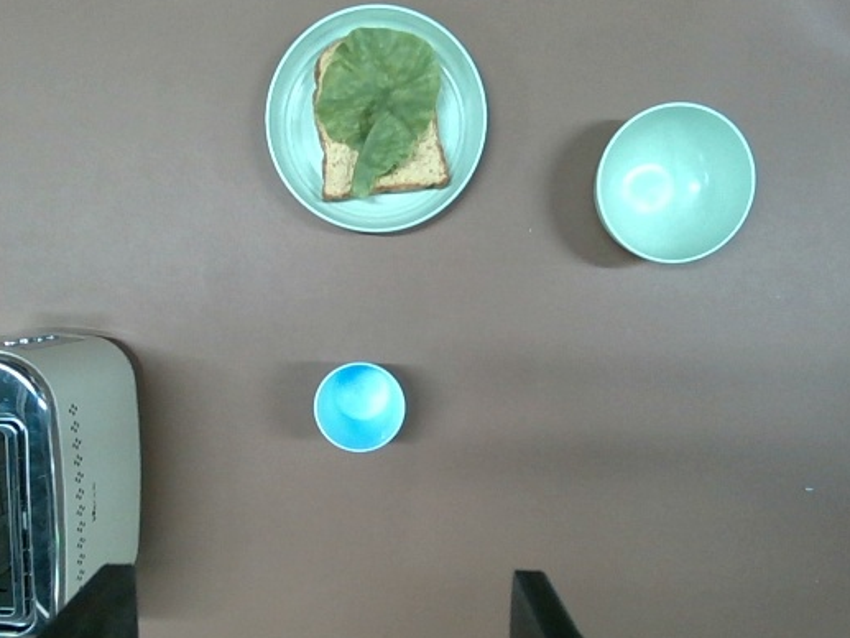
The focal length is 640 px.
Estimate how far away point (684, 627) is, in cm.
64.5
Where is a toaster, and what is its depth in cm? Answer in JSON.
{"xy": [25, 418], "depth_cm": 45.5}
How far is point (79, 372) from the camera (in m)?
0.519
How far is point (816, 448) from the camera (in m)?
0.621
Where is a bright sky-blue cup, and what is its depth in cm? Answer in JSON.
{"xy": [357, 406], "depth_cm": 61.4}
